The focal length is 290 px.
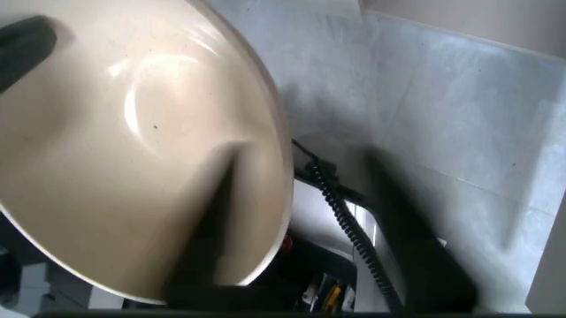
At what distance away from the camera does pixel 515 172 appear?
56.6cm

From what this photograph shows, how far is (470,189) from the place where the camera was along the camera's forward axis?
1.962ft

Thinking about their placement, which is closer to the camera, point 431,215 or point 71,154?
point 71,154

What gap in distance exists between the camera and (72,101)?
14.3cm

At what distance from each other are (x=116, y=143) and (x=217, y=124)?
0.182 feet

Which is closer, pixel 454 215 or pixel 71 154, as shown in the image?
pixel 71 154

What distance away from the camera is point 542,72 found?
53.1 cm

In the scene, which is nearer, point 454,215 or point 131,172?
point 131,172

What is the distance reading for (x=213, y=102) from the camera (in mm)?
148

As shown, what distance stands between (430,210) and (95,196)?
2.128 ft

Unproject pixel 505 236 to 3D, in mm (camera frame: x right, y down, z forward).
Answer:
(459, 162, 589)

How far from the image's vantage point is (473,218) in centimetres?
60.4

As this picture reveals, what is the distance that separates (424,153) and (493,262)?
0.27 metres

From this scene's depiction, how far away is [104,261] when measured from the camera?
135mm

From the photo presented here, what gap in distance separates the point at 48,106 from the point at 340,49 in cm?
60.5

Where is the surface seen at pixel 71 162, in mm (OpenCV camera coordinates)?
(-105, 2, 144)

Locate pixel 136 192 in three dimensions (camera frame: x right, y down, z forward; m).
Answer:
(-0.078, 0.019, 0.156)

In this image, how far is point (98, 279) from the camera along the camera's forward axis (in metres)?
0.13

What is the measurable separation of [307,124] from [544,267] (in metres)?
0.50

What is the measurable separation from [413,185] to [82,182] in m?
0.63

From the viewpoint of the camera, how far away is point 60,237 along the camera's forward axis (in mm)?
133
